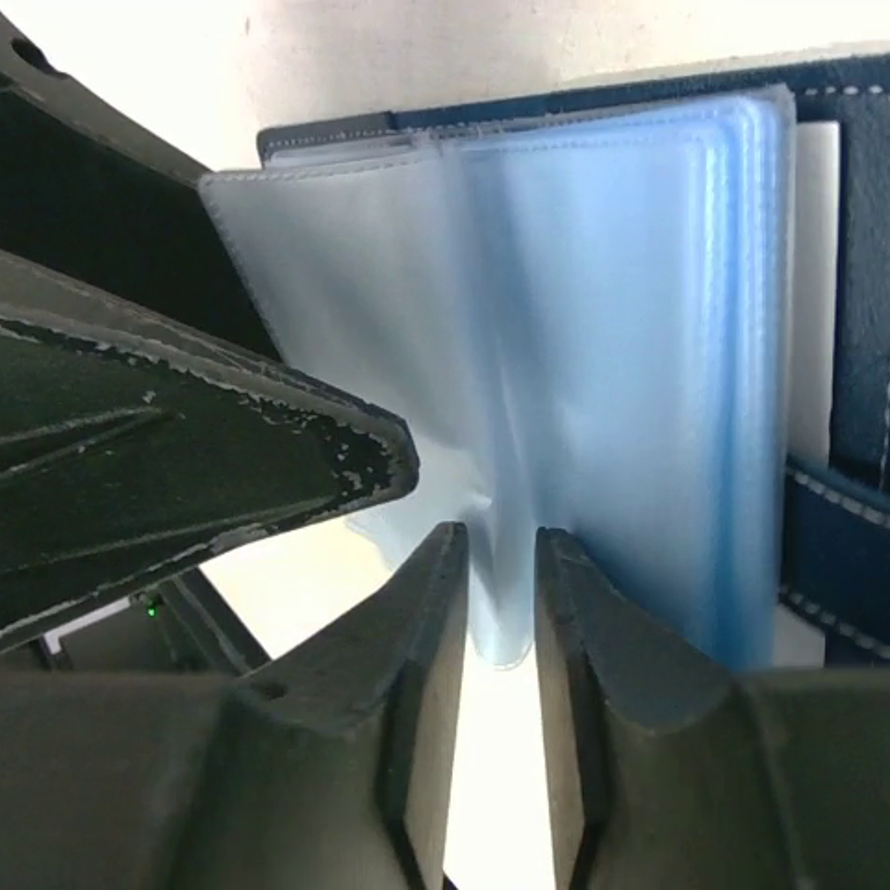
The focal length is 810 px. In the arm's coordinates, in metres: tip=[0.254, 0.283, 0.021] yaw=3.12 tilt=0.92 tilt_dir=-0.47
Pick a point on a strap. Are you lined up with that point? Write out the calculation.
Strap: at (883, 555)
Where the gripper would land if it went straight down: (498, 542)
Error right in the picture ~ 0.066 m
Error up in the picture ~ 0.034 m
Picture right, in the arm's axes = (cos(yaw), sin(yaw)) = (cos(3.12), sin(3.12)) = (-1.000, 0.022)
Picture up, in the arm's axes = (-sin(yaw), cos(yaw)) = (-0.022, -1.000)
Move = error right * picture right + error up * picture up = 0.066 * (-1.000, 0.022) + 0.034 * (-0.022, -1.000) = (-0.067, -0.033) m
New position = tip + move = (0.254, 0.283) + (-0.067, -0.033) = (0.187, 0.250) m
Length of the move = sqrt((-0.067)**2 + (-0.033)**2) = 0.075 m
Lined up (within 0.02 m)? 0.075 >= 0.02, so no
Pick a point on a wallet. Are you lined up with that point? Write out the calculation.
Wallet: at (889, 505)
Where the gripper would land if it went straight down: (498, 542)
Error right in the picture ~ 0.065 m
Error up in the picture ~ 0.040 m
Picture right, in the arm's axes = (cos(yaw), sin(yaw)) = (cos(3.12), sin(3.12)) = (-1.000, 0.022)
Picture up, in the arm's axes = (-sin(yaw), cos(yaw)) = (-0.022, -1.000)
Move = error right * picture right + error up * picture up = 0.065 * (-1.000, 0.022) + 0.040 * (-0.022, -1.000) = (-0.066, -0.039) m
New position = tip + move = (0.254, 0.283) + (-0.066, -0.039) = (0.188, 0.244) m
Length of the move = sqrt((-0.066)**2 + (-0.039)**2) = 0.077 m
Lined up (within 0.02 m)? 0.077 >= 0.02, so no
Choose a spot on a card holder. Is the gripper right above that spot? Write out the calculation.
Card holder: at (534, 264)
Where the gripper would land if it went straight down: (498, 542)
Error right in the picture ~ 0.008 m
Error up in the picture ~ 0.054 m
Picture right, in the arm's axes = (cos(yaw), sin(yaw)) = (cos(3.12), sin(3.12)) = (-1.000, 0.022)
Picture up, in the arm's axes = (-sin(yaw), cos(yaw)) = (-0.022, -1.000)
Move = error right * picture right + error up * picture up = 0.008 * (-1.000, 0.022) + 0.054 * (-0.022, -1.000) = (-0.009, -0.054) m
New position = tip + move = (0.254, 0.283) + (-0.009, -0.054) = (0.245, 0.229) m
Length of the move = sqrt((-0.009)**2 + (-0.054)**2) = 0.055 m
Lined up (within 0.02 m)? 0.055 >= 0.02, so no
